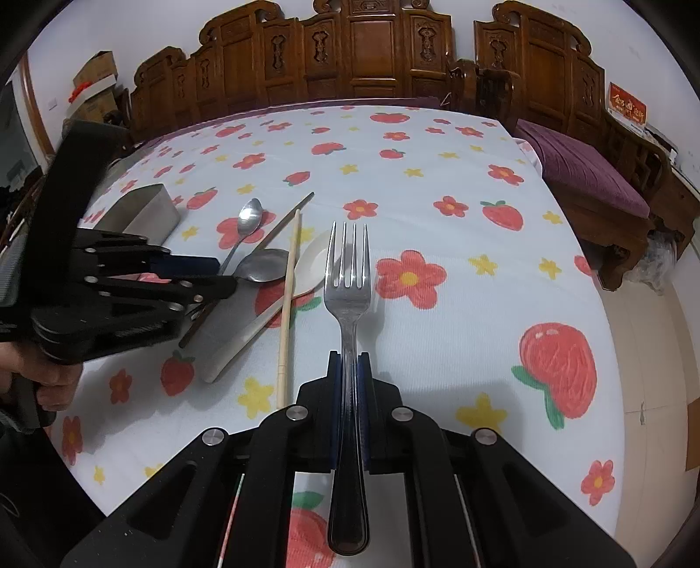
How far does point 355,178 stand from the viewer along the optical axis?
302mm

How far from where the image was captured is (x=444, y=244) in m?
0.224

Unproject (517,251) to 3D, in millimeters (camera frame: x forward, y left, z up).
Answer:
(213, -157, 40)

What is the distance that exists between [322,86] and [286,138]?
34.76 inches

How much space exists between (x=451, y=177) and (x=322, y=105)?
36.51 inches

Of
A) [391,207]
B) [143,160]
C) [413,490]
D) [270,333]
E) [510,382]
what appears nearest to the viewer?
[413,490]

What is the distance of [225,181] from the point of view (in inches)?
13.41

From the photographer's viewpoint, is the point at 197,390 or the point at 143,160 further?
the point at 143,160

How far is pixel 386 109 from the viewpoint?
49.0 cm

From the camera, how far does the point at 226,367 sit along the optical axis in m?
0.172

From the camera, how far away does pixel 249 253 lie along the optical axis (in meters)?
0.239

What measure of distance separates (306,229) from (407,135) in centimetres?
27.9

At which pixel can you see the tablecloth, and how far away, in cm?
[460, 184], 28.2 cm

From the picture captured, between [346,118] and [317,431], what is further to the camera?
[346,118]

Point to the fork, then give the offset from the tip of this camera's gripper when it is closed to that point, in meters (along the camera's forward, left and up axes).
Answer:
(348, 300), offset (0.023, 0.001, 0.033)

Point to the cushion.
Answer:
(582, 171)

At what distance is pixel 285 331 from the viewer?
180 mm

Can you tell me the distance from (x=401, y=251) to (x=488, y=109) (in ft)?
2.521

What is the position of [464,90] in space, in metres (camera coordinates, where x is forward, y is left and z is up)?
(0.474, -0.286, 0.504)

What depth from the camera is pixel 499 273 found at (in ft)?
0.657
